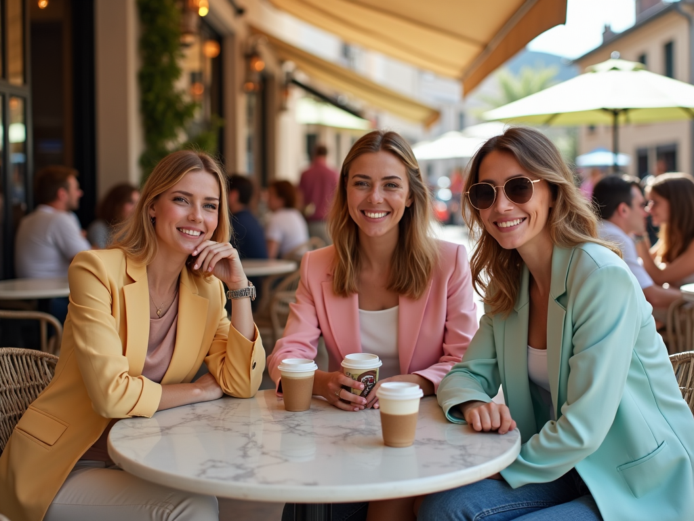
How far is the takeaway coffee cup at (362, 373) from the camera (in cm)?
184.2
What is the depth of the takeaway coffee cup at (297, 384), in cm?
184.5
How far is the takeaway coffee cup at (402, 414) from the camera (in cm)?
153.3
